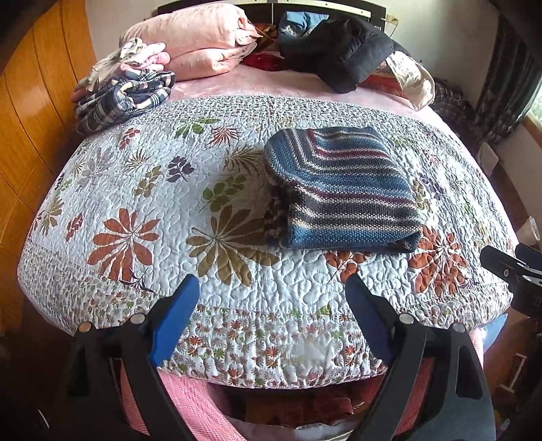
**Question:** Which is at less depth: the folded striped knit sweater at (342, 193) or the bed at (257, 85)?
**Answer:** the folded striped knit sweater

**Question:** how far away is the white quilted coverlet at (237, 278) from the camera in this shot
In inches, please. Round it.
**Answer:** roughly 11 inches

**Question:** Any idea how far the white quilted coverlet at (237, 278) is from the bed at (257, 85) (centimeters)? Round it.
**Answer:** roughly 72 centimeters

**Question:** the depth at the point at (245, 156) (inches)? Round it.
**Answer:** roughly 17 inches

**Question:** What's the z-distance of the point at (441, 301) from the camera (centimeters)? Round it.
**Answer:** roughly 24 centimeters

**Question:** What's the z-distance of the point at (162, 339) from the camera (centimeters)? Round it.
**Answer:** roughly 6 centimeters

